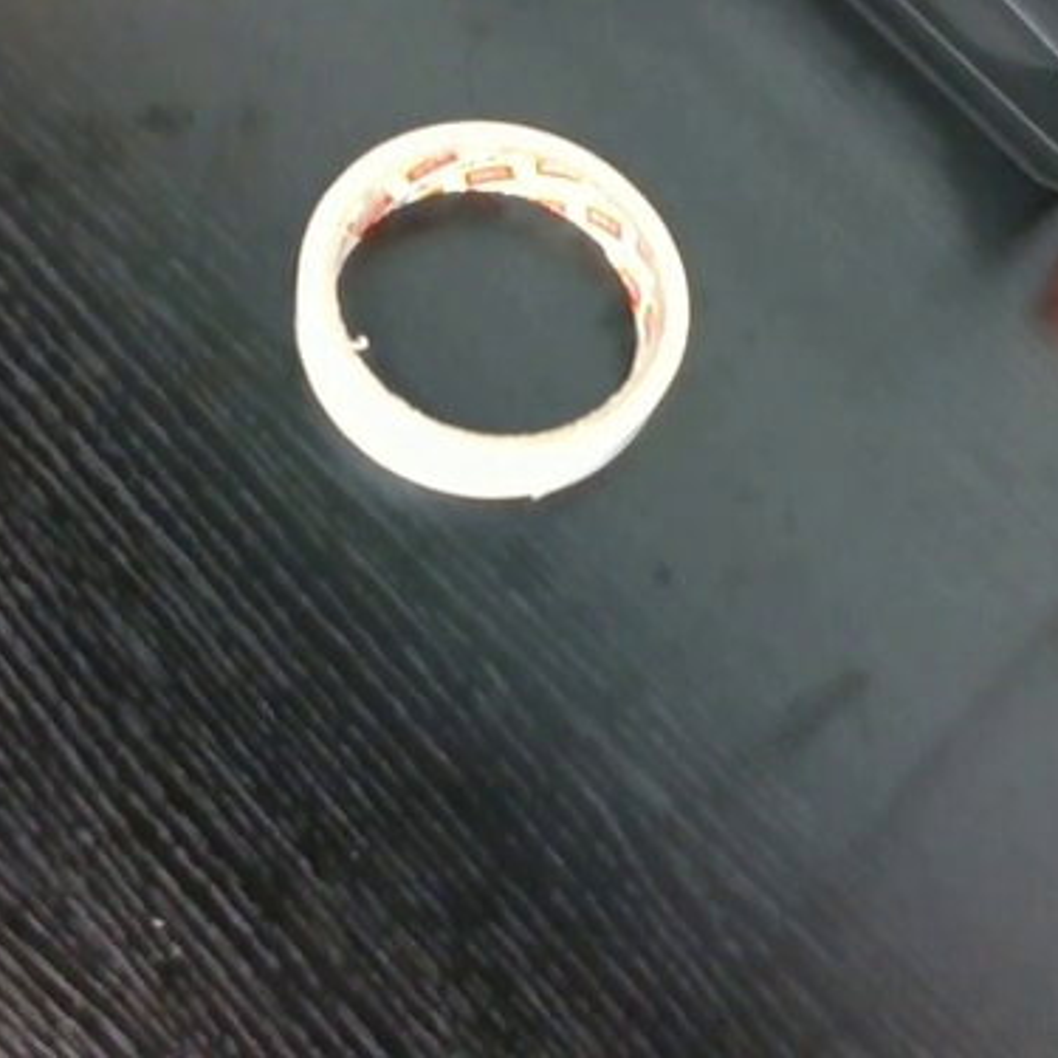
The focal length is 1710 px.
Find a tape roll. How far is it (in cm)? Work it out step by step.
Position in the image: (458, 156)
Endpoints: (297, 310), (686, 310)
Size in the image = 686 − 297 = 389 px
Real size ≈ 9.2 cm
Distance = focal length × real size / size in the image = 1710 × 9.2 / 389 = 40.4 cm
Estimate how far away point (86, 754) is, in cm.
35.3
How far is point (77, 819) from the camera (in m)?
0.347
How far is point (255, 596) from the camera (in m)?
0.377
